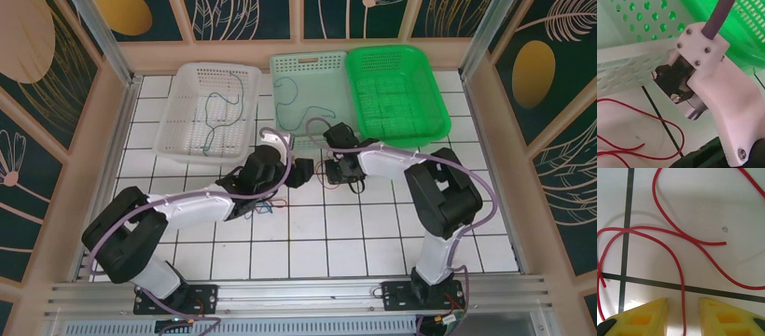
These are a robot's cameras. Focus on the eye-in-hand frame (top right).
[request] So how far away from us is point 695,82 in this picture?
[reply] 0.167 meters
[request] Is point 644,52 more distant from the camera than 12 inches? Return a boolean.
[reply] False
